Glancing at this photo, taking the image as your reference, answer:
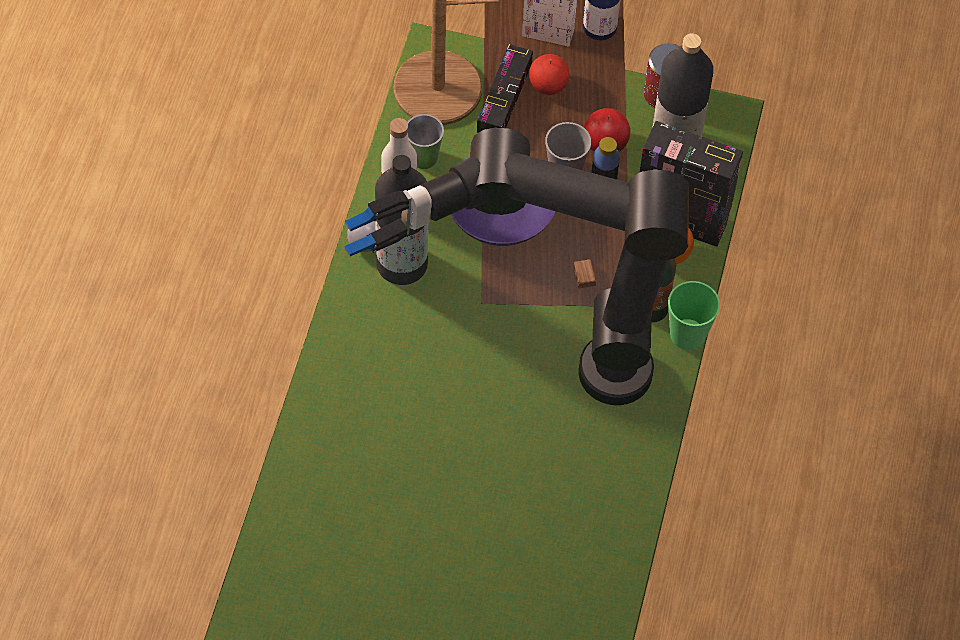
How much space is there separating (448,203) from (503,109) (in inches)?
21.66

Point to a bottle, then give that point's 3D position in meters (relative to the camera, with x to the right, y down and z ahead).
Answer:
(606, 158), at (0.217, -0.277, 4.251)

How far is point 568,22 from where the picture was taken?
4424 mm

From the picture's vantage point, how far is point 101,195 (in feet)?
17.454

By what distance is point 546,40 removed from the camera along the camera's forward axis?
176.62 inches

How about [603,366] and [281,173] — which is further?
[281,173]

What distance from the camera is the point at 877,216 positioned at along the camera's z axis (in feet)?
17.526

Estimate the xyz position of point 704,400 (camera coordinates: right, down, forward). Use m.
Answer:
(0.463, 0.166, 5.106)

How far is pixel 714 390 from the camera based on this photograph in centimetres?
511.8

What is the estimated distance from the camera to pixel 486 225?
4.285 meters

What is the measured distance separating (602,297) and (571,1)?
2.086ft

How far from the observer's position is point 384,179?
402.0cm

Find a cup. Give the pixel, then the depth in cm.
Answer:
(425, 139), 435.0 cm

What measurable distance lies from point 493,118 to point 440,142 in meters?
0.122

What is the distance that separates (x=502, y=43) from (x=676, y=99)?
1.423ft

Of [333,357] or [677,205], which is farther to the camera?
[333,357]

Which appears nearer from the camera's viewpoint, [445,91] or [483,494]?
[483,494]

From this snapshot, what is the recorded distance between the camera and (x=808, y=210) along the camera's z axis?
5.345m

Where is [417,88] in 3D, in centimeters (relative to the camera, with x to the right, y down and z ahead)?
(-11.1, -41.3, 441.5)
